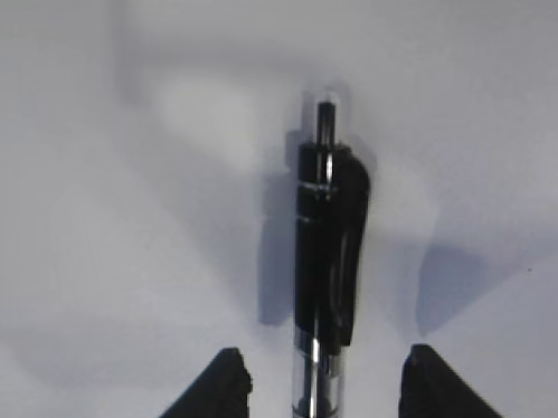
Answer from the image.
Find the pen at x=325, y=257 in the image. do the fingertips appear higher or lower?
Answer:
Lower
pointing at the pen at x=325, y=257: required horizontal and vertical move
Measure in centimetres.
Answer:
Right: 0.2 cm, up: 2.1 cm
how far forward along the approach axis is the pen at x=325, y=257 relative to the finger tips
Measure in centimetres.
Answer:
Around 1.0 cm
